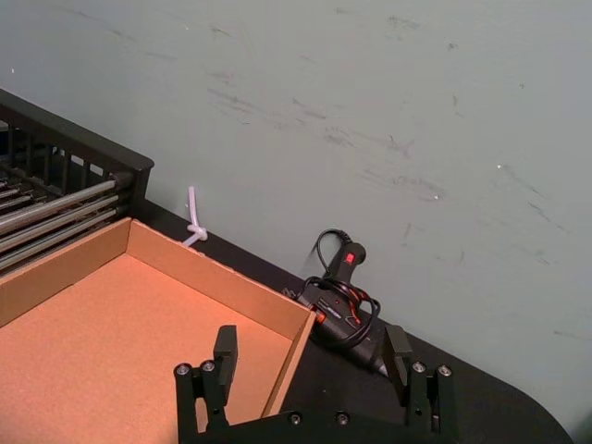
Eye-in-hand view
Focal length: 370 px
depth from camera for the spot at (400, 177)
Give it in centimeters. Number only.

36.9

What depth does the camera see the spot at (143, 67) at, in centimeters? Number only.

41.2

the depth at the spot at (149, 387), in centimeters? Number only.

25.0

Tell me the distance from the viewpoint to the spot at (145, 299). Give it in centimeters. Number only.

31.8

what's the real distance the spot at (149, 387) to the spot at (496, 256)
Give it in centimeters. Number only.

33.7

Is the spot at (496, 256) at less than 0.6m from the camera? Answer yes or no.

Yes

